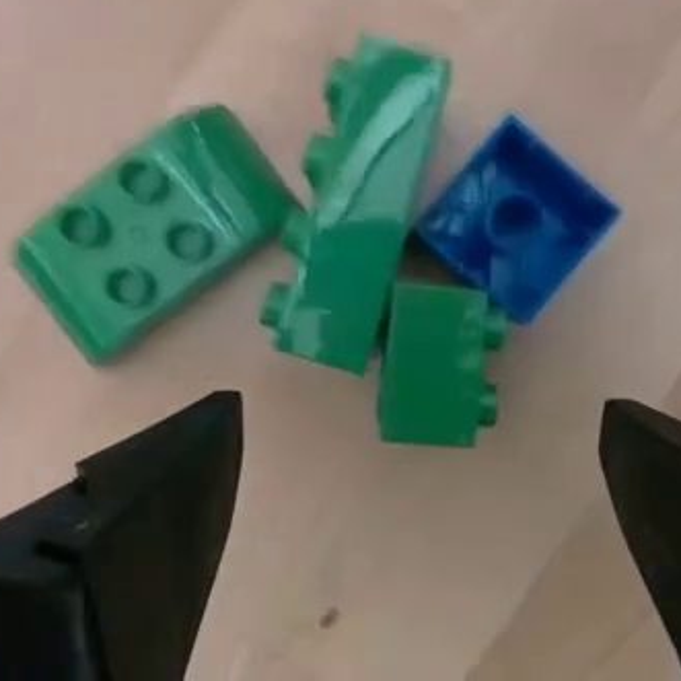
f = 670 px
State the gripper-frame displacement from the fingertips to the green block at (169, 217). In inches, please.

left 2.0 inches; up 1.1 inches; forward 1.6 inches

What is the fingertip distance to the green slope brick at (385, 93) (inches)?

roughly 2.5 inches

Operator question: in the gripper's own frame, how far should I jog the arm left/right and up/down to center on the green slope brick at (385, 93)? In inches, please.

left 0.3 inches; up 2.1 inches

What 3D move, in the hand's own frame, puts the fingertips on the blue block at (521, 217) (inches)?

right 0.8 inches; up 1.1 inches; forward 1.6 inches

